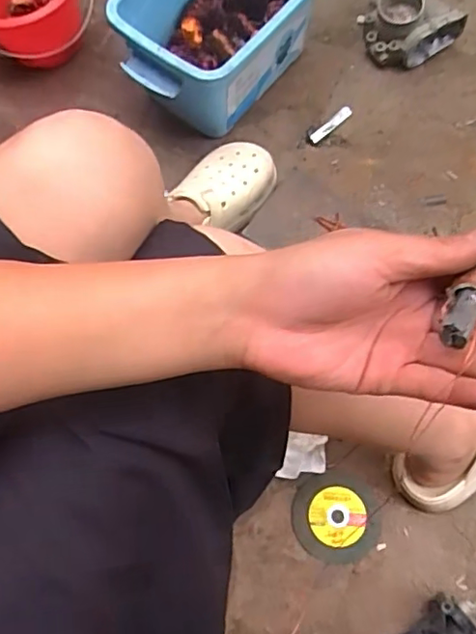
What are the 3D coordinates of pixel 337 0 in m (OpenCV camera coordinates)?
(0.147, -0.468, 0.887)

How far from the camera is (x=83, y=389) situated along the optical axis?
0.30m

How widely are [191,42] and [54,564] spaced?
716mm

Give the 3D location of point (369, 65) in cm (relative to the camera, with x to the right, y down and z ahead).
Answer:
(19.1, -36.6, 87.2)

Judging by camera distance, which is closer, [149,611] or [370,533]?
[149,611]

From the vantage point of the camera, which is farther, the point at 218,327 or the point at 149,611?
the point at 149,611

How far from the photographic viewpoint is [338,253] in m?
0.27

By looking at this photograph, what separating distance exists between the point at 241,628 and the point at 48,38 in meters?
0.79

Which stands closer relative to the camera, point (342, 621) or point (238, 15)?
point (342, 621)

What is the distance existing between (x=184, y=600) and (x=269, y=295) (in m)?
0.27

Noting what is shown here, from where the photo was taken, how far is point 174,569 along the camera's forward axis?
1.299 ft

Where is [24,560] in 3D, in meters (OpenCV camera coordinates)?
(-0.120, 0.137, 0.336)

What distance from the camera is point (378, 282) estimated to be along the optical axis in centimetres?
26.6

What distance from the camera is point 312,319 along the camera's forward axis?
0.28 meters

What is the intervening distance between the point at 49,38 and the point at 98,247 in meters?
0.62

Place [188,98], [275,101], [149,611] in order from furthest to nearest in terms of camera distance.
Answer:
[275,101], [188,98], [149,611]

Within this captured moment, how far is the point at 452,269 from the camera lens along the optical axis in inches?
10.64

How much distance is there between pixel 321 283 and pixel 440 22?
2.331 ft

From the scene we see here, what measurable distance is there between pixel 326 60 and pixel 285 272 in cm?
71.4

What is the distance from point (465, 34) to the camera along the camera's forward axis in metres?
0.85

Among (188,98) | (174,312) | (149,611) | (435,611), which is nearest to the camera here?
(174,312)

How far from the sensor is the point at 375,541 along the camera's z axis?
2.252 ft

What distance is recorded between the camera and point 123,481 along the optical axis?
0.35 m
